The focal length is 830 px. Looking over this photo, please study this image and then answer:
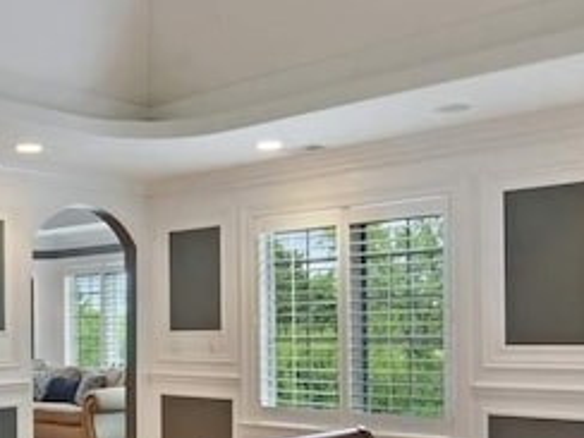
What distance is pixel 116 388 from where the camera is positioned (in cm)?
839

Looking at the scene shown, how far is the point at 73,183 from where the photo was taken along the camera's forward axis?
6159 millimetres

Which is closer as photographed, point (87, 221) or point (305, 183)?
point (305, 183)

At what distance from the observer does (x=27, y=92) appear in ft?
15.9

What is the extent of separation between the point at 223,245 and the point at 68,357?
532cm

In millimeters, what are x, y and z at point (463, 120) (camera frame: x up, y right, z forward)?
(536, 940, 5162)

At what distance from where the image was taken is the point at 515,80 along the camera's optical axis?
14.4 feet

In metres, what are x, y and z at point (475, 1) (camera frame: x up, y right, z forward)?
(1.00, 0.82, 4.31)

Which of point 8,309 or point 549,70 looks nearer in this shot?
point 549,70

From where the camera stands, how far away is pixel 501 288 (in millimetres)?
5135

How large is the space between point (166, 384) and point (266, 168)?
1879mm

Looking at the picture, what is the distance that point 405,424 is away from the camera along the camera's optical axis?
17.5 ft

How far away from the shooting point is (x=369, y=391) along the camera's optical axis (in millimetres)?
5497

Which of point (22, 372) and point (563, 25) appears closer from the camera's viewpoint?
point (563, 25)

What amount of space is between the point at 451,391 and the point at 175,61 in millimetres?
2622

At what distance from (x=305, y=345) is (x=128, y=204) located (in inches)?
74.4

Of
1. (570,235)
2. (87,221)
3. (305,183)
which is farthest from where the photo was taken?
(87,221)

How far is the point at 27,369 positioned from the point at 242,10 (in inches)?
114

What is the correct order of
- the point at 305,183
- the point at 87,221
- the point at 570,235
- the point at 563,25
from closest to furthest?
1. the point at 563,25
2. the point at 570,235
3. the point at 305,183
4. the point at 87,221

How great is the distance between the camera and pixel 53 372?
9219 mm

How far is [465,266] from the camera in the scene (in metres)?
5.24

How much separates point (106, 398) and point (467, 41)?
535 centimetres

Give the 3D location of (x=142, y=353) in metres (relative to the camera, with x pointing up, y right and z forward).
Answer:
(-1.08, -1.21, 6.55)
